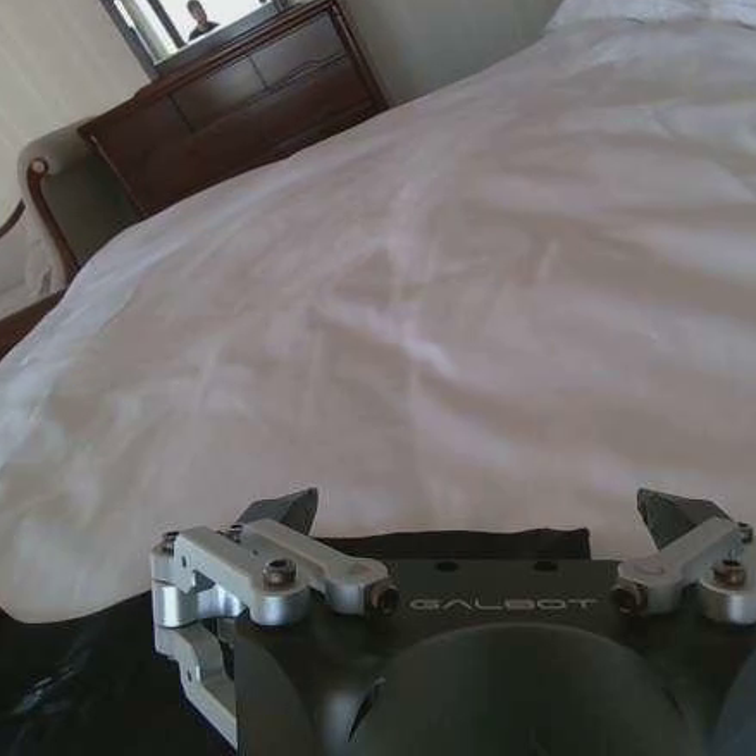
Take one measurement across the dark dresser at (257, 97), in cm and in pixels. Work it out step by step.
True span: about 112.9 cm
Edges: (111, 168), (358, 49)
Span in the image = sqrt((358 - 111)^2 + (168 - 49)^2) = 274 px
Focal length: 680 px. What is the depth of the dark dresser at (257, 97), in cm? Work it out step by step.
Depth = focal length * true span / span in the image = 680 * 112.9 / 274 = 280.2 cm
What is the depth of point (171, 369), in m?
0.602
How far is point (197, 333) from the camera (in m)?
0.652
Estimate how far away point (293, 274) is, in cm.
67.1
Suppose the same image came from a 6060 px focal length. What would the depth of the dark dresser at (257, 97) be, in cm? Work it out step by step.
Depth = focal length * true span / span in the image = 6060 * 112.9 / 274 = 2497.0 cm
